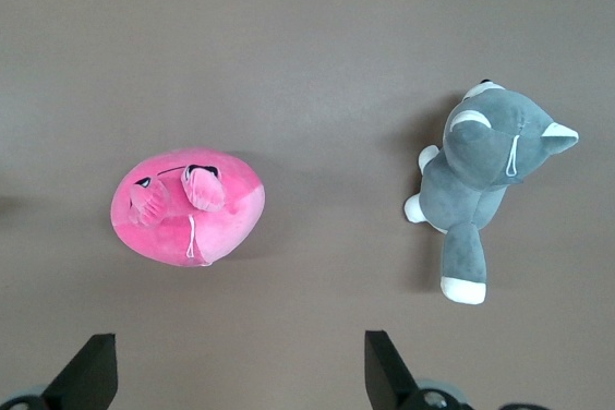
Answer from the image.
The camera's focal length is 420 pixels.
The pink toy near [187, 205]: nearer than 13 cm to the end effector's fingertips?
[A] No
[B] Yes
[A]

